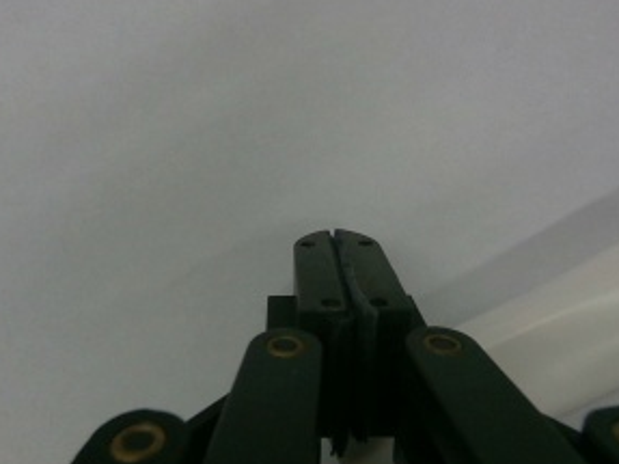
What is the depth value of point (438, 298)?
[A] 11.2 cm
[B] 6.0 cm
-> [A]
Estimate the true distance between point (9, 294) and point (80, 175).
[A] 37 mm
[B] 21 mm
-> [A]
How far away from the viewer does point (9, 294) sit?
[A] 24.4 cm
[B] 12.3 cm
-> [B]
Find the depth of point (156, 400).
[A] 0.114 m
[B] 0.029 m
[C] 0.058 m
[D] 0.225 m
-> [A]
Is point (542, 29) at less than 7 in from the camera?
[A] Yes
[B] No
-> [A]
